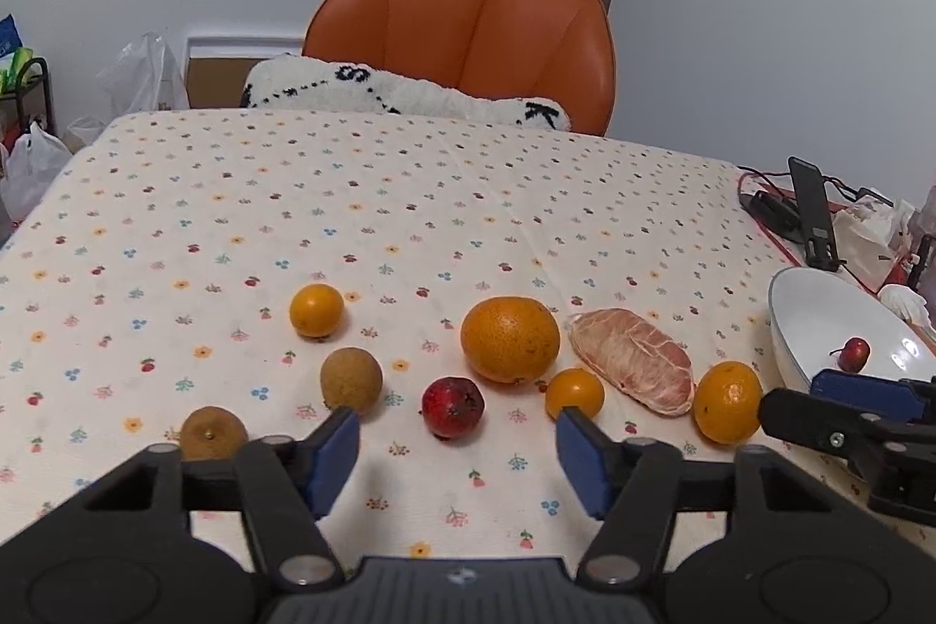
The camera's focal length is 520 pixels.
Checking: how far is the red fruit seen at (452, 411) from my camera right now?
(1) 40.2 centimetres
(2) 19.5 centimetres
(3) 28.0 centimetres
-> 2
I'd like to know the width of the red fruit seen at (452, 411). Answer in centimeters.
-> 2.4 centimetres
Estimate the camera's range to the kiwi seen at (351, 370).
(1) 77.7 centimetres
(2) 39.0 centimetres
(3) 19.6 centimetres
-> 3
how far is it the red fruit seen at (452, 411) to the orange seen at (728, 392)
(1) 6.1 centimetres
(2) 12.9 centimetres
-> 2
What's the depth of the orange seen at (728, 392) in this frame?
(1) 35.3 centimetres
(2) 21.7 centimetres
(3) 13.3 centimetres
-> 2
